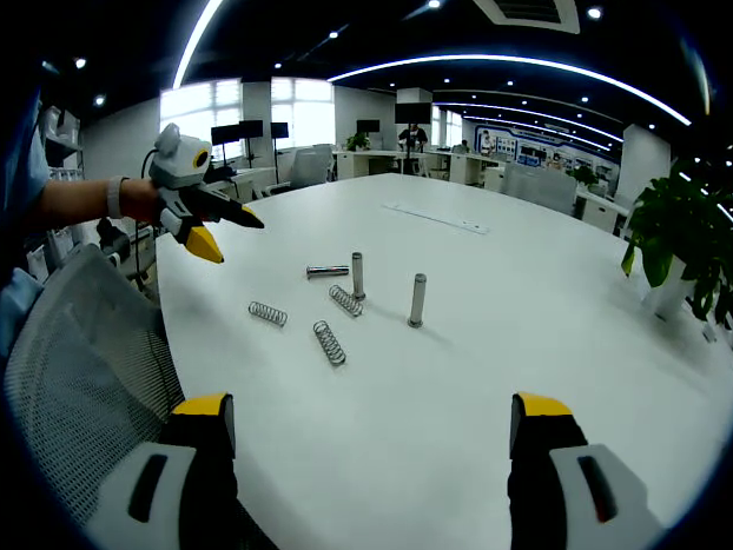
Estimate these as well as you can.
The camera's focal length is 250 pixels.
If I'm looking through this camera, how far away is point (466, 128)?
around 6.092 metres

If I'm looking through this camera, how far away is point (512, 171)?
around 1.156 metres

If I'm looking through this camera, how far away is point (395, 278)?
around 0.348 metres

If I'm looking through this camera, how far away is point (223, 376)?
around 0.197 metres

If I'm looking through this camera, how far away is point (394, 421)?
around 0.167 metres

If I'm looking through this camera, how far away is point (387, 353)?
around 0.229 metres

